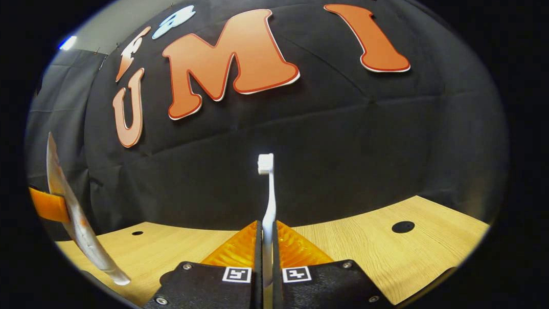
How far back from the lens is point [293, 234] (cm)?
Point [293, 234] sits about 11.6 cm away.
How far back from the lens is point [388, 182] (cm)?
Point [388, 182] sits about 35.6 cm away.
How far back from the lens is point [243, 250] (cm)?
Point [243, 250] sits about 8.9 cm away.
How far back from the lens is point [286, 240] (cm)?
Point [286, 240] sits about 10.6 cm away.
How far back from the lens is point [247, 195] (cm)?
Point [247, 195] sits about 42.3 cm away.
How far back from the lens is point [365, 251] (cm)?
Point [365, 251] sits about 22.0 cm away.
